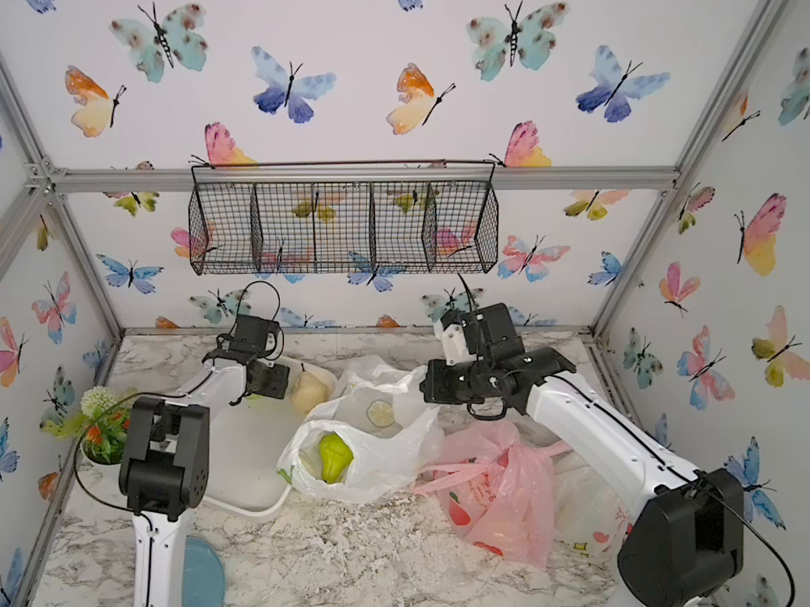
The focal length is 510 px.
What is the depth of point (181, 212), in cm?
89.5
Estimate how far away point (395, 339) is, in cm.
122.4
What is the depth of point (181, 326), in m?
1.27
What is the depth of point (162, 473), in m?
0.61
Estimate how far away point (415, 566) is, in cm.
87.6
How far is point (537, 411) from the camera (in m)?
0.60
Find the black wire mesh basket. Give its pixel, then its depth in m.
(233, 222), 1.002 m
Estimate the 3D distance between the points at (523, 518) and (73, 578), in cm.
76.0
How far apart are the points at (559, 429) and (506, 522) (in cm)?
30.0
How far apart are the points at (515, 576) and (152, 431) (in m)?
0.65
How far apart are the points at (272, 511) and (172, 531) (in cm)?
26.7
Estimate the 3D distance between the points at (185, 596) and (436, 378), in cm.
54.6
